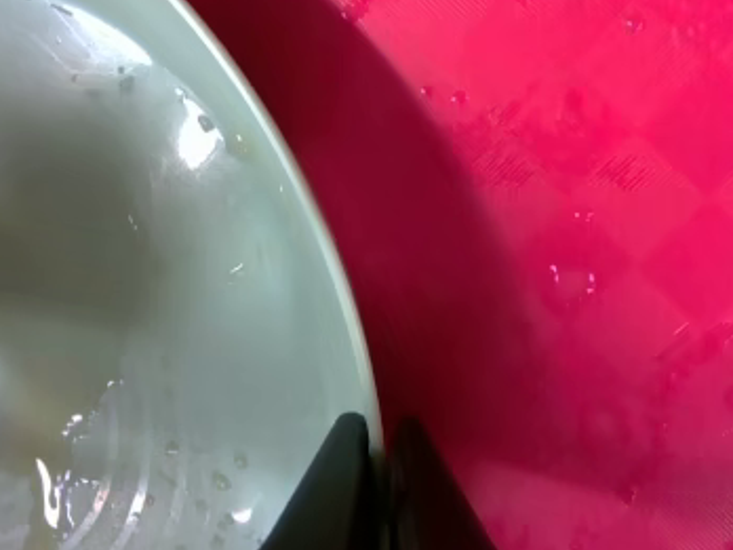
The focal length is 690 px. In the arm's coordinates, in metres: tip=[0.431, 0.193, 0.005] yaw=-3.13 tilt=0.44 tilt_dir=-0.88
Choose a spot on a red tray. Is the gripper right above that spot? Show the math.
Red tray: at (557, 20)
Where the gripper would land: (397, 415)
Error right in the picture ≈ 0.023 m
Error up in the picture ≈ 0.059 m
Picture right, in the arm's axes = (cos(yaw), sin(yaw)) = (cos(-3.13), sin(-3.13)) = (-1.000, -0.012)
Picture up, in the arm's axes = (-sin(yaw), cos(yaw)) = (0.012, -1.000)
Move = error right × picture right + error up × picture up = 0.023 × (-1.000, -0.012) + 0.059 × (0.012, -1.000) = (-0.022, -0.059) m
Goal = tip + move = (0.431, 0.193) + (-0.022, -0.059) = (0.409, 0.134) m
Length of the move = √((-0.022)² + (-0.059)²) = 0.063 m
Lined up (within 0.02 m)? 0.063 ≥ 0.02, so no
